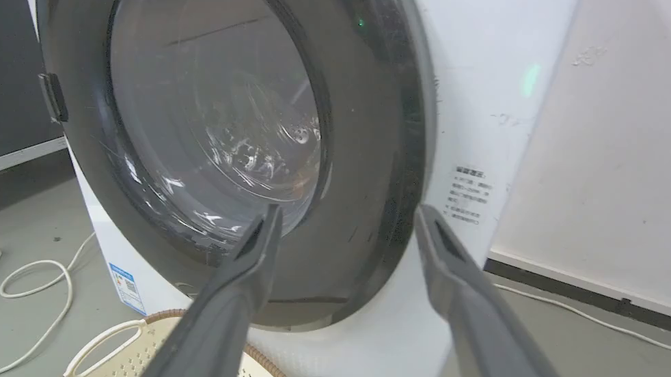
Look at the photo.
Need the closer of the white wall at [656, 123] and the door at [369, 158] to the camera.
The door.

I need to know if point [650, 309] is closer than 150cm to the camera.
Yes.

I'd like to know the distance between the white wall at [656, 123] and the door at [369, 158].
Approximately 68.8cm.

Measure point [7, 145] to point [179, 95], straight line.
Approximately 90.8cm.

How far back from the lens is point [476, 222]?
Approximately 26.7cm.

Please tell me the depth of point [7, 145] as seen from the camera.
Approximately 92.5cm.

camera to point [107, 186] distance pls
Approximately 44.9cm.

